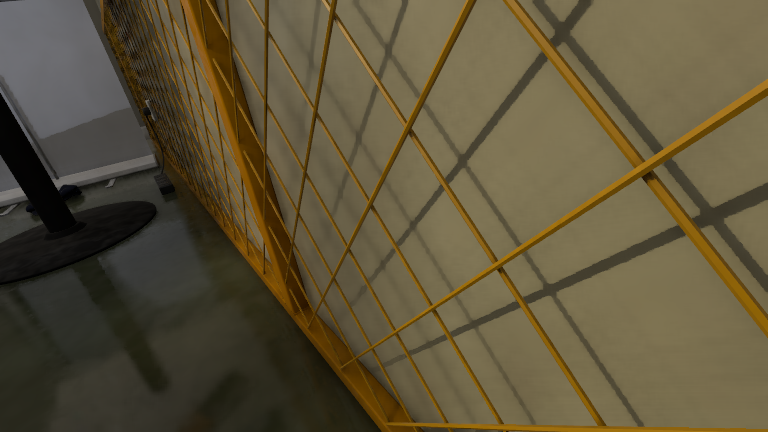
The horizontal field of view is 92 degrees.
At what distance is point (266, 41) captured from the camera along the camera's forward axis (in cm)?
30.1

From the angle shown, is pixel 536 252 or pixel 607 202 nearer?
pixel 607 202

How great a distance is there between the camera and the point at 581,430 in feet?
0.559

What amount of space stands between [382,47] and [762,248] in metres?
0.202

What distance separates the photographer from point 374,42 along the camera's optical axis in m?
0.236

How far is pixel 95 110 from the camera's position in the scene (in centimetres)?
178.2

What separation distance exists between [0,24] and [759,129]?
7.672ft

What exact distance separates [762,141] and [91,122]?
231.4 cm

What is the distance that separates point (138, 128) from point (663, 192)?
2275 millimetres

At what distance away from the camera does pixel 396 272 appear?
1.095 feet

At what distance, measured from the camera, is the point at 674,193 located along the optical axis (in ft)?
0.429

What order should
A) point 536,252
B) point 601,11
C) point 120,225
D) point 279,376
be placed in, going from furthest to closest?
point 120,225
point 279,376
point 536,252
point 601,11

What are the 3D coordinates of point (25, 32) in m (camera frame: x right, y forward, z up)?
(-1.523, 1.570, 0.780)

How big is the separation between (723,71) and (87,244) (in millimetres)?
1428

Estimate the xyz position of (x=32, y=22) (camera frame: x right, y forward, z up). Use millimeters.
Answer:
(-1492, 1569, 821)

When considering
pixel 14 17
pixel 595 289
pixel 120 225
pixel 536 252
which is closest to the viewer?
pixel 595 289

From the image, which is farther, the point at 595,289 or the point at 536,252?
the point at 536,252

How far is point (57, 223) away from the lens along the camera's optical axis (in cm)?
118.5

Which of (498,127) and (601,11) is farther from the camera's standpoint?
(498,127)

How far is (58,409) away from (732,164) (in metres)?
0.839

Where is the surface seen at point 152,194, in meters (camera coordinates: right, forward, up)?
(-0.965, 1.540, 0.090)

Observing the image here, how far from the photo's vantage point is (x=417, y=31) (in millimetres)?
202

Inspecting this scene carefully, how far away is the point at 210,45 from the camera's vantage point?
1.522ft
